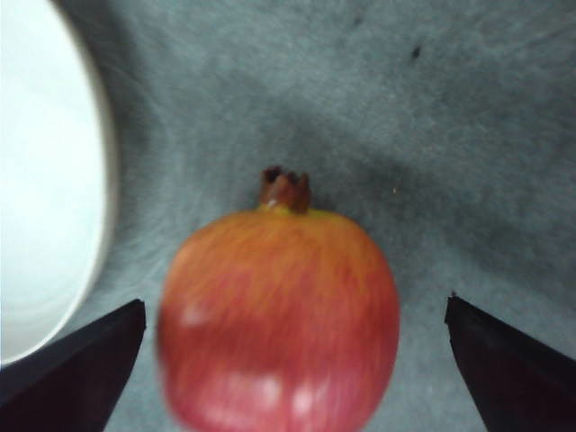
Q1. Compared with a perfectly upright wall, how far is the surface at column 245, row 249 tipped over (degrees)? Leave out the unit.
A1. 32

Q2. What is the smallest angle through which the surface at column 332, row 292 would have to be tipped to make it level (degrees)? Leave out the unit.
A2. 54

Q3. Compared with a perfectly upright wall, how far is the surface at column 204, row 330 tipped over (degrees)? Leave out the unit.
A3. 63

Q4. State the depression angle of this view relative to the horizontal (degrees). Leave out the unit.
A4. 69

